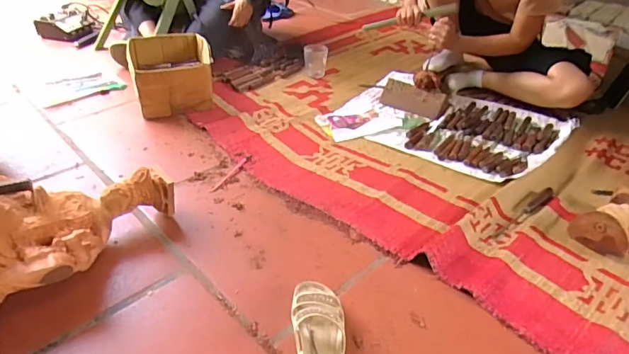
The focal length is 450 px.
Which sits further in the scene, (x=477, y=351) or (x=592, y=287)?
(x=592, y=287)

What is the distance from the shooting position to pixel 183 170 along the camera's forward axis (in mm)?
1173

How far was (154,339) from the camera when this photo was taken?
77.3 centimetres

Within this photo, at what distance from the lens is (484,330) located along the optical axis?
2.629ft

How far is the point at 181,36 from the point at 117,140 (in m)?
0.495

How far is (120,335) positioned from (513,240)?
80.9 centimetres

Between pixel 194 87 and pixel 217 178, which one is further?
pixel 194 87

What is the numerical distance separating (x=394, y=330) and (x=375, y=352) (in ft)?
0.199

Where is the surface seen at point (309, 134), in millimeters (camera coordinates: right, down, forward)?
(-14, -124, 1335)

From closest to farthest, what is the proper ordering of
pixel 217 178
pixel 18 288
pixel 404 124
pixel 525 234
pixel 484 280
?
pixel 18 288
pixel 484 280
pixel 525 234
pixel 217 178
pixel 404 124

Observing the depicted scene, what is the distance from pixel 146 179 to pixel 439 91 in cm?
96.5

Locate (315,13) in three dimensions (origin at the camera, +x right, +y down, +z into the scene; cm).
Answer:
(0.5, -80.2, 222.6)

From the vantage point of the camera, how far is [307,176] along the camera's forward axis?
1170mm

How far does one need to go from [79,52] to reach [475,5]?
1.452m

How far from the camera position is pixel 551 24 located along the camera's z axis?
6.446 feet

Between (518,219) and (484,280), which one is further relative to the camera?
(518,219)

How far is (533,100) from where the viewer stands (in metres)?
1.388

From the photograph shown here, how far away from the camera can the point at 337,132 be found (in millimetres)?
1349

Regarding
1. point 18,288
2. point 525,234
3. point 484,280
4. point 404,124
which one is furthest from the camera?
point 404,124

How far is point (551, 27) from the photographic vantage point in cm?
195.2

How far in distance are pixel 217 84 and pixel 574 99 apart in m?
1.124

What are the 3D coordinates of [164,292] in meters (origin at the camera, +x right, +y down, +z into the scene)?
(-0.286, 0.221, 0.865)

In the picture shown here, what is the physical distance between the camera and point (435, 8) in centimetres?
144.7
